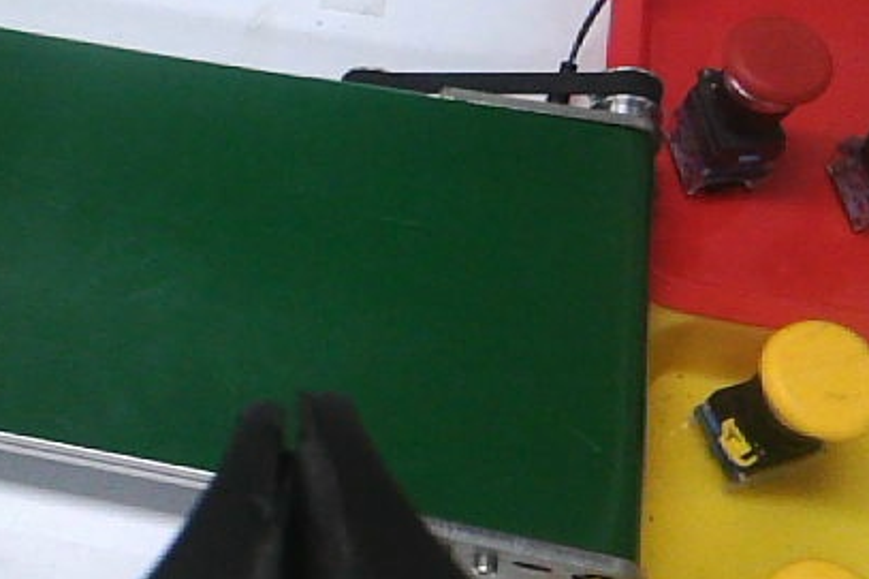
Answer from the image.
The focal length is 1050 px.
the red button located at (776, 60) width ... 4cm
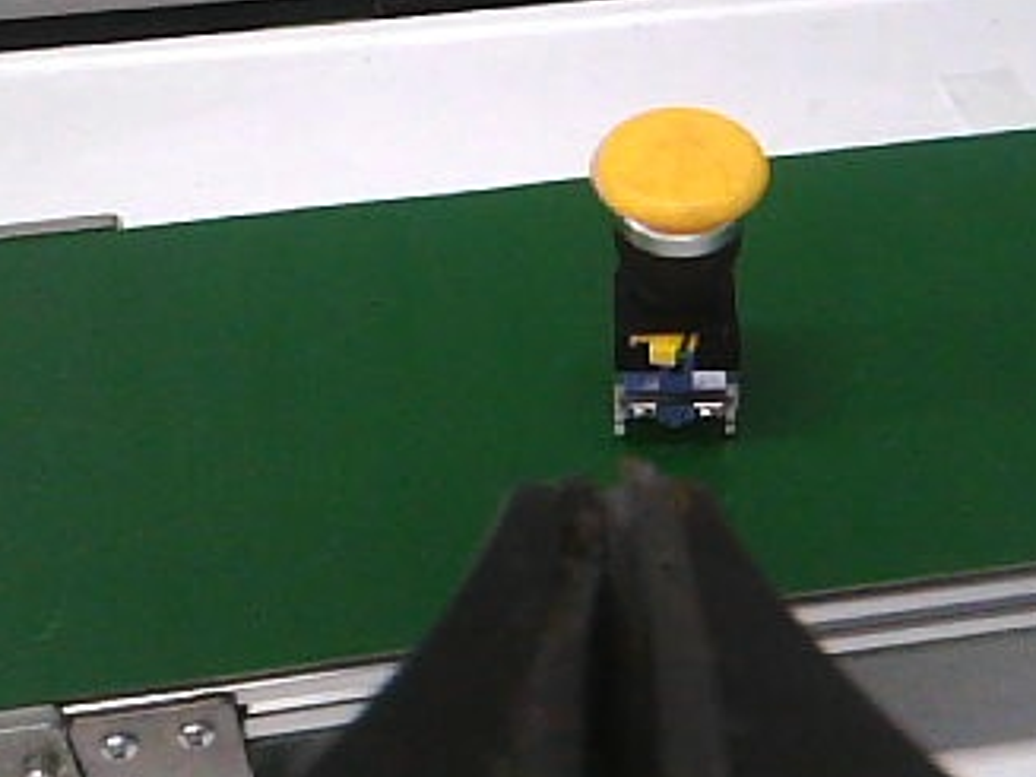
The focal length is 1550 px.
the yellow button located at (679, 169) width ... 4cm
